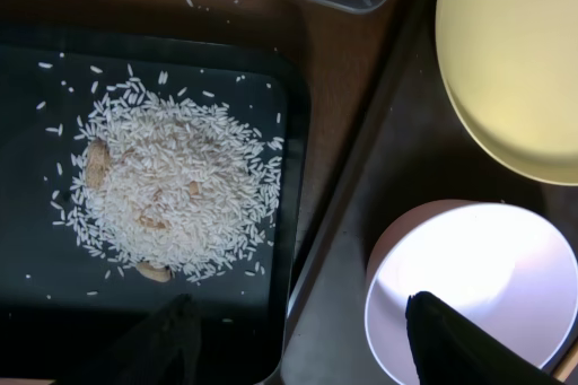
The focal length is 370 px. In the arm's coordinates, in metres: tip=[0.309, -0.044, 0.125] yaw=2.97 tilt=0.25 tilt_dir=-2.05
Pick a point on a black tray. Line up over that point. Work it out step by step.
Black tray: at (12, 333)
Going straight down, the gripper lands at: (282, 191)
Error right in the image ≈ -0.172 m
Error up in the image ≈ -0.092 m
Image right, in the arm's axes = (cos(yaw), sin(yaw)) = (cos(2.97), sin(2.97)) = (-0.985, 0.171)
Image up, in the arm's axes = (-sin(yaw), cos(yaw)) = (-0.171, -0.985)
Move = error right · image right + error up · image up = -0.172 · (-0.985, 0.171) + (-0.092) · (-0.171, -0.985) = (0.185, 0.061) m
Target = tip + move = (0.309, -0.044) + (0.185, 0.061) = (0.494, 0.017) m
Length of the move = √(0.185² + 0.061²) = 0.195 m
Lined up before moving (within 0.02 m)? 0.195 ≥ 0.02, so no
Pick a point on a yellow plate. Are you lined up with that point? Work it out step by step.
Yellow plate: at (548, 42)
Going straight down, the gripper lands at: (282, 191)
Error right in the image ≈ 0.154 m
Error up in the image ≈ 0.090 m
Image right, in the arm's axes = (cos(yaw), sin(yaw)) = (cos(2.97), sin(2.97)) = (-0.985, 0.171)
Image up, in the arm's axes = (-sin(yaw), cos(yaw)) = (-0.171, -0.985)
Move = error right · image right + error up · image up = 0.154 · (-0.985, 0.171) + 0.090 · (-0.171, -0.985) = (-0.167, -0.062) m
Target = tip + move = (0.309, -0.044) + (-0.167, -0.062) = (0.142, -0.106) m
Length of the move = √((-0.167)² + (-0.062)²) = 0.178 m
Lined up (within 0.02 m)? 0.178 ≥ 0.02, so no
